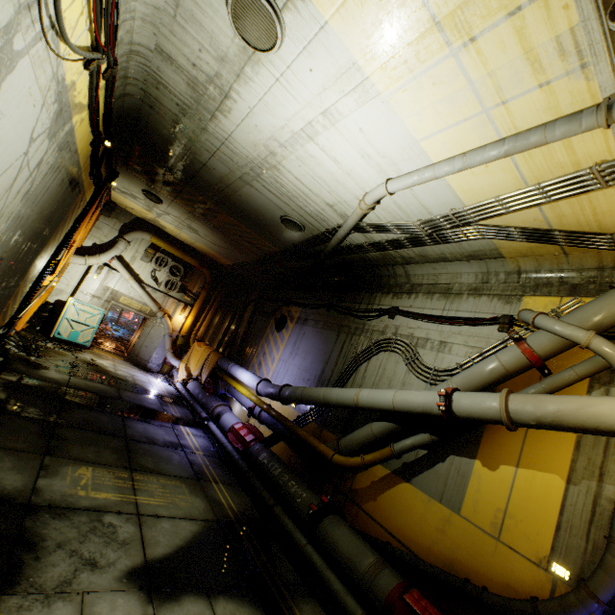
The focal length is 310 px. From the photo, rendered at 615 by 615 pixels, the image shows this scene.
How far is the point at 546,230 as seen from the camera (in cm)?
540

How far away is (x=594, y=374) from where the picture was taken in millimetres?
4867

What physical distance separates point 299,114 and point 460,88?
2625mm

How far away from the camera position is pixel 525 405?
4562mm

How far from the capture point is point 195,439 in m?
9.50

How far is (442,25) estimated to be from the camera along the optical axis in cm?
337

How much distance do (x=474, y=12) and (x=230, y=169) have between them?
617cm

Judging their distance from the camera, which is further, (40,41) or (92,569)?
(92,569)

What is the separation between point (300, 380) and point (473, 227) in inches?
285

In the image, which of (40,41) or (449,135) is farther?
(449,135)

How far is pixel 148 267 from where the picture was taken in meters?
16.9

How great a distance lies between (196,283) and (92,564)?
51.7ft

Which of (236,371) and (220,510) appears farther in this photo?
(236,371)

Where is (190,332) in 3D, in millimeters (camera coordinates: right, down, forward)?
(-6763, 1419, 17812)

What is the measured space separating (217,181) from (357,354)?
653 cm

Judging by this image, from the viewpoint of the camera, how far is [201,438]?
9805 millimetres

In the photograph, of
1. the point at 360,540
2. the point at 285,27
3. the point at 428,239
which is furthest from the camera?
the point at 428,239

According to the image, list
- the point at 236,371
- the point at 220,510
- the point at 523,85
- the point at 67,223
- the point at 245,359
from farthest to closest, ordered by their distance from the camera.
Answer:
the point at 245,359 → the point at 236,371 → the point at 67,223 → the point at 220,510 → the point at 523,85

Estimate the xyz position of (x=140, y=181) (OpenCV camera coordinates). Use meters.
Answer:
(-6.21, -4.70, 11.45)

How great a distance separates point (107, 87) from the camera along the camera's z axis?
18.4ft

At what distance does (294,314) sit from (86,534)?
383 inches

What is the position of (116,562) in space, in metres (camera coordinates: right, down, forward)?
(-2.46, 3.28, 3.96)

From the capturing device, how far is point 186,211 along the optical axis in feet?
41.0
